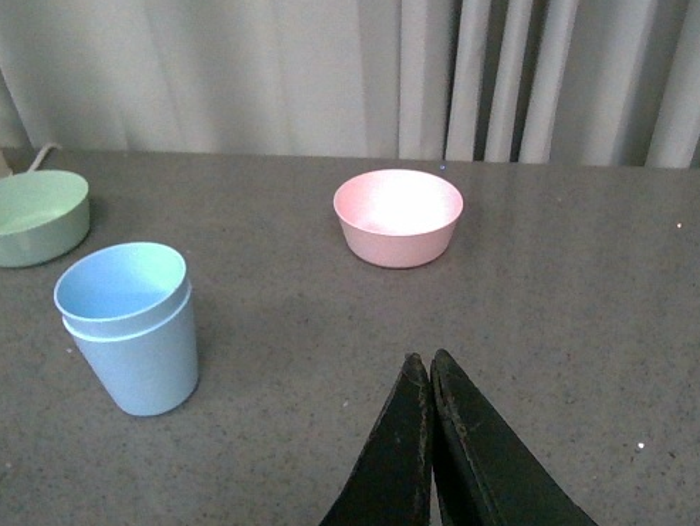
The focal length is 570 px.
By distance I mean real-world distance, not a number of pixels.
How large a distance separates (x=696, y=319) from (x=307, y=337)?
31.0cm

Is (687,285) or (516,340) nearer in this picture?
(516,340)

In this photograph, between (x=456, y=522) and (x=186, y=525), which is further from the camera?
(x=186, y=525)

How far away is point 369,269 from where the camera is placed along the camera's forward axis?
50.8cm

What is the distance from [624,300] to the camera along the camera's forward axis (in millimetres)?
459

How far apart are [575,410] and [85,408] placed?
1.075 feet

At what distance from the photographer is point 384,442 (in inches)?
2.99

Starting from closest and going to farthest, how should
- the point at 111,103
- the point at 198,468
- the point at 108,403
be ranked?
1. the point at 198,468
2. the point at 108,403
3. the point at 111,103

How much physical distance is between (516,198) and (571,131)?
134mm

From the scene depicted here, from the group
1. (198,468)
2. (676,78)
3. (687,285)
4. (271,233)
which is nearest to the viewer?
(198,468)

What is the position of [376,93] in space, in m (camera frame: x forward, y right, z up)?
(0.644, 0.031, 0.196)

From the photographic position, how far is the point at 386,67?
622 millimetres

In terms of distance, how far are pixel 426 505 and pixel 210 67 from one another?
2.225 ft

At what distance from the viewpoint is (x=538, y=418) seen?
1.205 ft

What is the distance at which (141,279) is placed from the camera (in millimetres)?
391

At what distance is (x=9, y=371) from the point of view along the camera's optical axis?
42.2cm

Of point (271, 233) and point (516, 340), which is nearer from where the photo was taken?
point (516, 340)

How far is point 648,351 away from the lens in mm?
412

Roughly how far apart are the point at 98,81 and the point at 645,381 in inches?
26.83

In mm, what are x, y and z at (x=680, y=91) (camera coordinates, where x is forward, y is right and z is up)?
(608, 374, 193)

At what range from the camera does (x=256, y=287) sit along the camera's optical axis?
0.491 metres

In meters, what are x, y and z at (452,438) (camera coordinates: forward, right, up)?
(0.079, 0.014, -0.024)

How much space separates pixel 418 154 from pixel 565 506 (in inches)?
24.86
